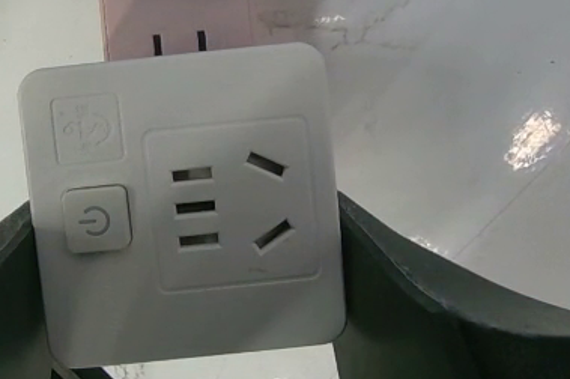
Of the white plug-in adapter at (182, 169) and the power button at (95, 211), the more compact one in real life is the power button.
Left/right direction to push the power button at (95, 211) to the white plug-in adapter at (182, 169): right.
